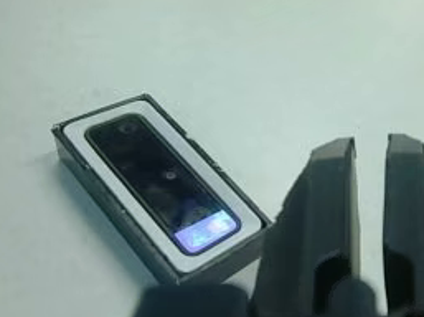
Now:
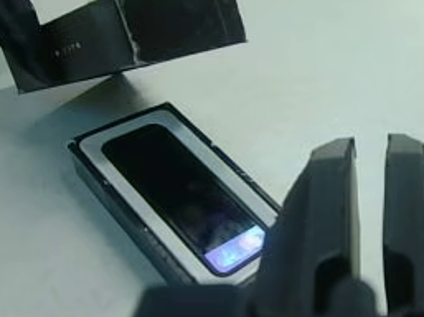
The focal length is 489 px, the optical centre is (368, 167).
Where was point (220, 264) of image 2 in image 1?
[189, 245]
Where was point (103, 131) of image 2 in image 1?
[85, 118]
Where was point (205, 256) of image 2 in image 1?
[175, 236]
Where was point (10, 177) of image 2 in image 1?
out of view
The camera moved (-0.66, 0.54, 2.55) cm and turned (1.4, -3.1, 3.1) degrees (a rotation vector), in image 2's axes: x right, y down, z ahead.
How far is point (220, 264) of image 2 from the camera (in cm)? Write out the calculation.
In image 1: (189, 245)
Lens distortion: small
Corrected for the turn = (189, 245) rotated by (-1.4, 3.1, -3.1) degrees = (222, 265)
Parallax in x = 222 - 220 = 2 px, too small to triangulate
Estimated depth ≈ 18.4 cm
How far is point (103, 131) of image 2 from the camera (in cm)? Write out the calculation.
In image 1: (85, 118)
Lens distortion: small
Corrected for the turn = (85, 118) rotated by (-1.4, 3.1, -3.1) degrees = (118, 145)
Parallax in x = 118 - 103 = 15 px
Pixels from centre = 118 - 368 = -250 px
Depth = (focal length · move right - pixels from centre · move ahead) / parallax = (489 · (-0.66) - (-250) · 2.55) / 15 = (-322.74 - (-637.5)) / 15 = 314.76 / 15 = 21.0 cm
